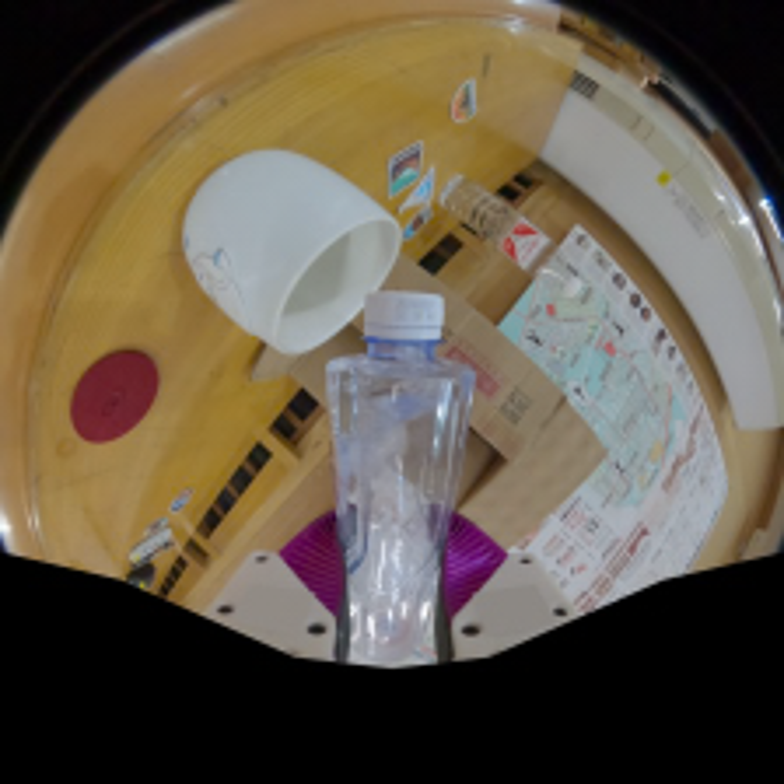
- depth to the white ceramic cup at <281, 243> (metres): 0.100
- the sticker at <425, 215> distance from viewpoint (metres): 0.384
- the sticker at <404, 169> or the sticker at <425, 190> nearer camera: sticker at <404, 169>
